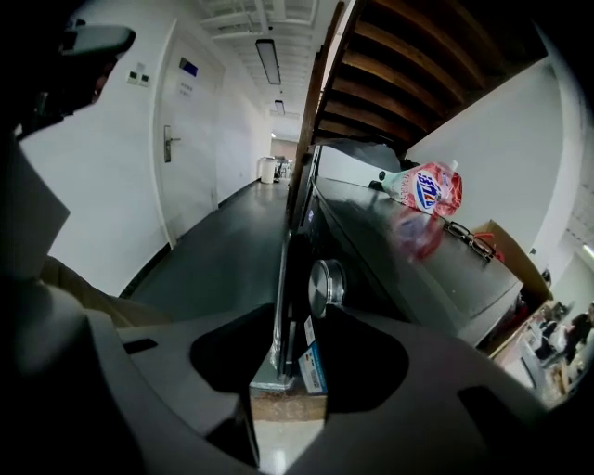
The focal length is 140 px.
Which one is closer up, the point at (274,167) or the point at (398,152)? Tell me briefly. That's the point at (398,152).
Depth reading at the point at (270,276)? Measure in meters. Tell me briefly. I'd estimate 1.18 m.
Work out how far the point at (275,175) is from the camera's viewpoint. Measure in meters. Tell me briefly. That's 5.14 m.
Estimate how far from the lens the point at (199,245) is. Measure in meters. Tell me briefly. Roughly 1.30 m.
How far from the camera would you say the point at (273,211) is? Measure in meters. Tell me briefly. Around 2.43 m.
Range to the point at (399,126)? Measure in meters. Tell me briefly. The depth is 1.17 m.
